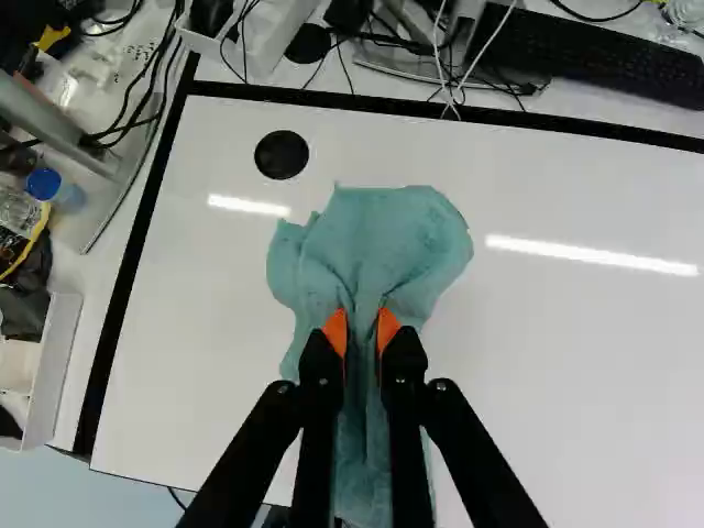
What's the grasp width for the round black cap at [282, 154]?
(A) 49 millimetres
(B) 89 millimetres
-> B
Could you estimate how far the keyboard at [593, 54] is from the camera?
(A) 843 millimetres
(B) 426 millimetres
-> B
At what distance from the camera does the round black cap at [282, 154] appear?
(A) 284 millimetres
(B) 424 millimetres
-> B
